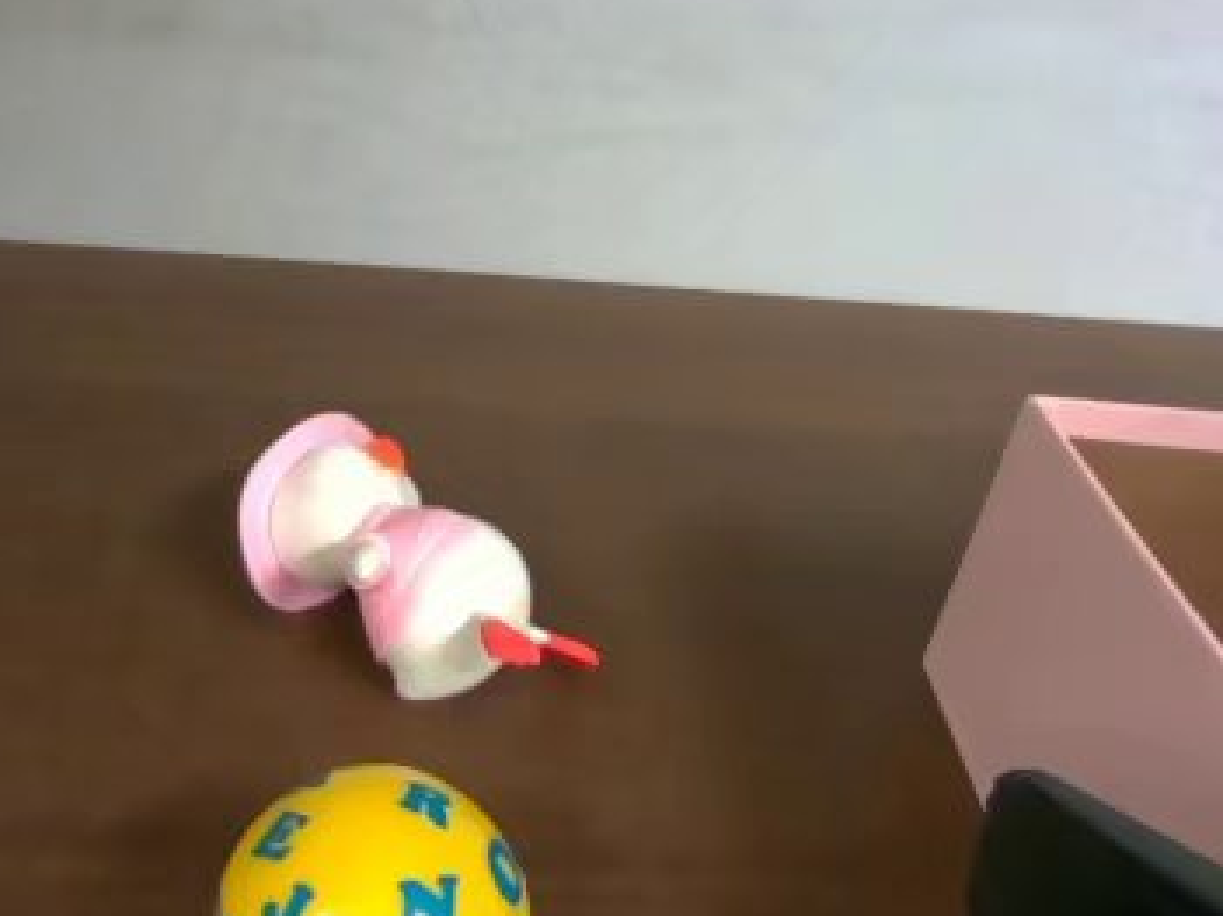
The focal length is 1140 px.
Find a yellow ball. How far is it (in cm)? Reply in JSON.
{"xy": [371, 910], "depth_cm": 22.3}
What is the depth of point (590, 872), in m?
0.295
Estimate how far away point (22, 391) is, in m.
0.480
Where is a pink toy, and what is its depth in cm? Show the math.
Location: (343, 527)
Endpoints: (258, 460), (496, 664)
Size in pixels = √((496 − 258)² + (664 − 460)²) = 313 px
True size ≈ 10.0 cm
Distance from the camera = focal length × true size / size in pixels = 1140 × 10.0 / 313 = 36.4 cm
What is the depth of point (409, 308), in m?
0.578
